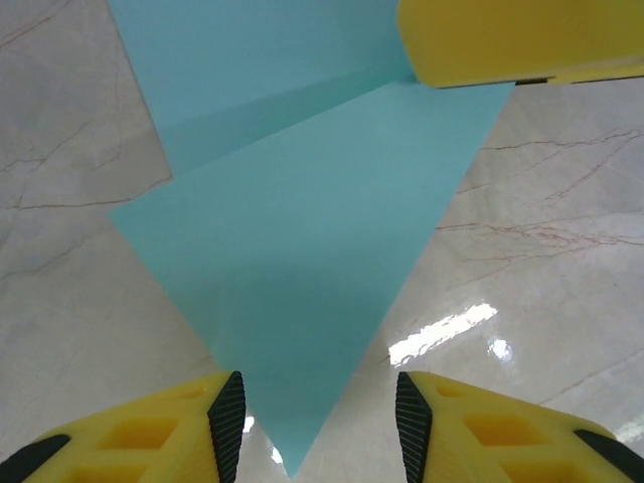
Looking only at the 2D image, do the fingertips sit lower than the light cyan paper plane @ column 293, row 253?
Yes.
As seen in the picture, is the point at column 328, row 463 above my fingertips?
No.
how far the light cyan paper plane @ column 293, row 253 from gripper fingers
Close to 40 millimeters.
